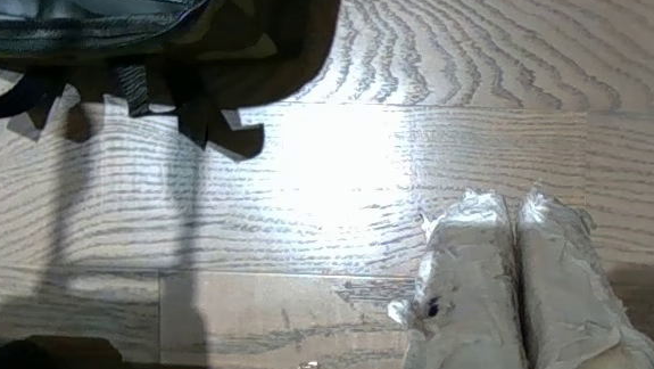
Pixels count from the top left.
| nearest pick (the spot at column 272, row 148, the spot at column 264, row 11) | the spot at column 264, row 11 |
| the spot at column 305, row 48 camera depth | 58.2 cm |
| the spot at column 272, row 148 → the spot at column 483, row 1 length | 19.5 cm |
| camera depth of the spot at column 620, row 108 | 53.3 cm |
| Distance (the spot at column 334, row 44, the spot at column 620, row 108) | 22.1 cm |
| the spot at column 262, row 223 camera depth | 58.0 cm |
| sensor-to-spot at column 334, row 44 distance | 57.8 cm |
